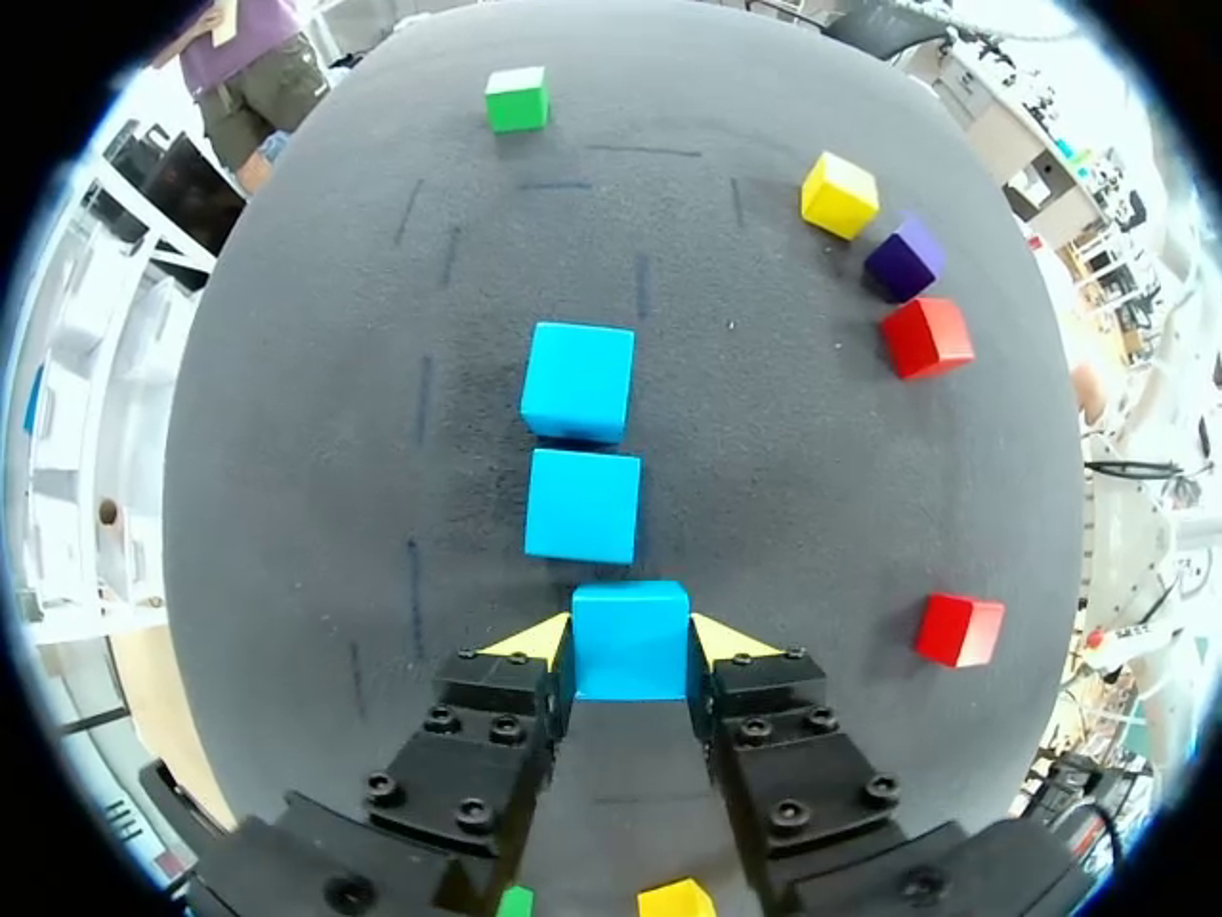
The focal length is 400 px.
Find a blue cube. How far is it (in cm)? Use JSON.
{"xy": [579, 371], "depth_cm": 11.3}
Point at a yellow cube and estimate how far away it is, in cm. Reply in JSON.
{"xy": [837, 190], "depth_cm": 13.4}
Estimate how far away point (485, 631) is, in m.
0.129
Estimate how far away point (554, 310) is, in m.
0.146
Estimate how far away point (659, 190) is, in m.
0.157
